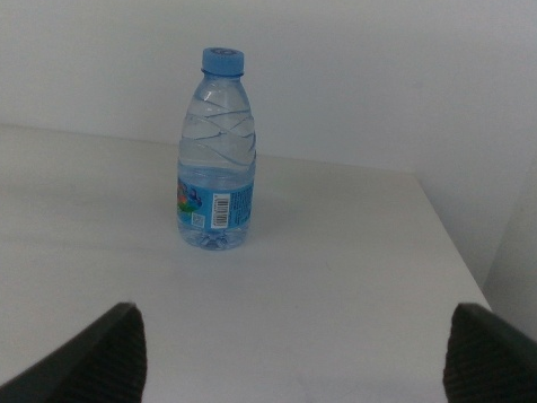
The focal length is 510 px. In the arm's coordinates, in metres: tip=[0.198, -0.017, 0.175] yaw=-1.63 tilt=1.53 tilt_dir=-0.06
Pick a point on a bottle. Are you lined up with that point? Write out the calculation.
Bottle: at (217, 155)
Spot straight below the gripper: below the image
Error right in the image ≈ -0.049 m
Error up in the image ≈ 0.301 m
Image right, in the arm's axes = (cos(yaw), sin(yaw)) = (cos(-1.63), sin(-1.63)) = (-0.059, -0.998)
Image up, in the arm's axes = (-sin(yaw), cos(yaw)) = (0.998, -0.059)
Move = error right × image right + error up × image up = -0.049 × (-0.059, -0.998) + 0.301 × (0.998, -0.059) = (0.303, 0.031) m
New position = tip + move = (0.198, -0.017) + (0.303, 0.031) = (0.501, 0.014) m
Length of the move = √(0.303² + 0.031²) = 0.305 m
Lined up (within 0.02 m)? 0.305 ≥ 0.02, so no
